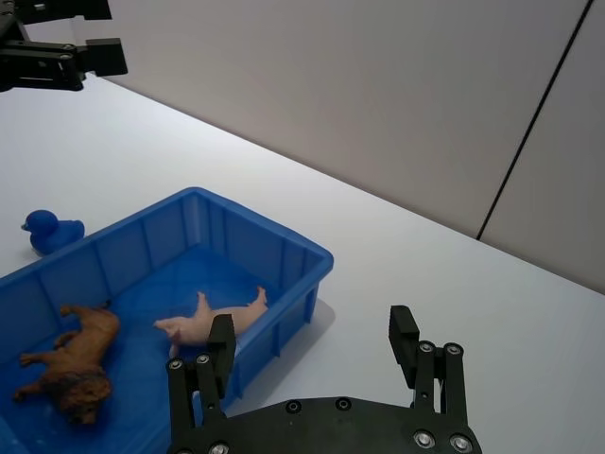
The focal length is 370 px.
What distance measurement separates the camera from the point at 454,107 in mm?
446

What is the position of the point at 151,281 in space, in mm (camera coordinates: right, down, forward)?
(-147, 53, 367)

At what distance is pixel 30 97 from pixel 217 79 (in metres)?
0.39

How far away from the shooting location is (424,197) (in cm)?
52.0

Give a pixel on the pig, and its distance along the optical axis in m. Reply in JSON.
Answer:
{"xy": [193, 330], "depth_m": 0.310}

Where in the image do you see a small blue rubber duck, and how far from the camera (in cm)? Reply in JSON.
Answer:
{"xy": [50, 231], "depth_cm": 38.1}

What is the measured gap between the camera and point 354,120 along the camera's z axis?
536mm

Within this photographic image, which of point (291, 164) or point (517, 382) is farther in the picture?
point (291, 164)

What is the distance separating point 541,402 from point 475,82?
33.0 centimetres

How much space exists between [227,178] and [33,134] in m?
0.34

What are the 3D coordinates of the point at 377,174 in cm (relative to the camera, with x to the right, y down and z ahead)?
(11.4, -7.8, 55.0)

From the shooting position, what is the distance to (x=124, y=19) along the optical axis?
740 mm

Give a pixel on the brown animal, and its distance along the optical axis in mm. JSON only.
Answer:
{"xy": [70, 356], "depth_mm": 262}

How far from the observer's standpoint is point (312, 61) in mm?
534

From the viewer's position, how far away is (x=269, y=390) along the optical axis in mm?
295

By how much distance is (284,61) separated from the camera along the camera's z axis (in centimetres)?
56.0

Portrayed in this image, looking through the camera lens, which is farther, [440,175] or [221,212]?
[440,175]

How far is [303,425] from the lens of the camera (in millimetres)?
105

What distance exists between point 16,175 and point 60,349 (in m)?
0.37

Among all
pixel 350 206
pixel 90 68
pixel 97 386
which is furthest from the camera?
pixel 350 206
